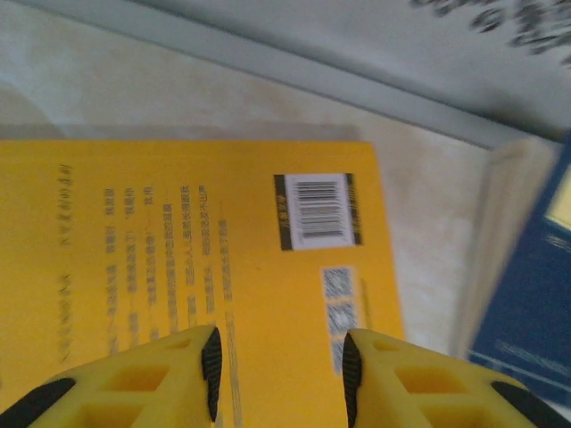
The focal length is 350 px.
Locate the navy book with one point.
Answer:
(526, 303)

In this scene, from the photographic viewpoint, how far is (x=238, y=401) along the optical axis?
0.466 ft

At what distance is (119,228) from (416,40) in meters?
0.179

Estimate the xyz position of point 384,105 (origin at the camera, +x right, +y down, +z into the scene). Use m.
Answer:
(0.060, -0.063, 0.203)

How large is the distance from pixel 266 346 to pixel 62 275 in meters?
0.086

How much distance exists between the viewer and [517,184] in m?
0.209

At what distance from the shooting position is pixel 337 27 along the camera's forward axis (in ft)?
0.616

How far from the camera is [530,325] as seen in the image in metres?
0.186

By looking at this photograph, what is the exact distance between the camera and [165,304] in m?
0.140

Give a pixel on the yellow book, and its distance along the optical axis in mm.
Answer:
(222, 267), 150 mm

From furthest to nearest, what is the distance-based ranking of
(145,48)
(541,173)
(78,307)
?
(541,173), (145,48), (78,307)

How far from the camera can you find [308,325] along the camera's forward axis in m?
0.156

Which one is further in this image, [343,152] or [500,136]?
[500,136]

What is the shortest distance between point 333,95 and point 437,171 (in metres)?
0.076

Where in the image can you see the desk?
[178,99]

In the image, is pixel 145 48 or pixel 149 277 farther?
pixel 145 48

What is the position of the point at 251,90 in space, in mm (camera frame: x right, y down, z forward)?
(-16, -64, 182)

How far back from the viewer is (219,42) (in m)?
0.182

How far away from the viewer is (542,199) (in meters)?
0.190

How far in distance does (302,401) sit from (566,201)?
0.177 meters
